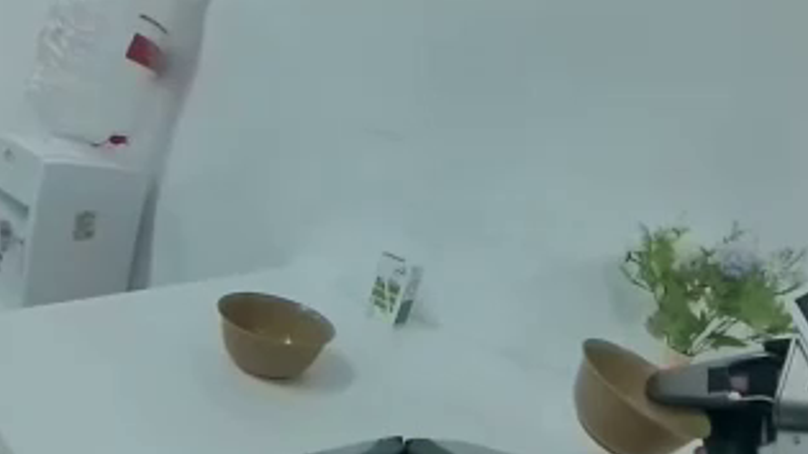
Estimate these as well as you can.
Operator: Along the viewing direction, how far away is the brown bowl at (x=257, y=344)? Reply in plain English.
Robot: The brown bowl at (x=257, y=344) sits about 31.7 centimeters away.
Operator: How broad is the brown bowl at (x=257, y=344)? Reply in plain English.
Robot: 9.0 centimeters
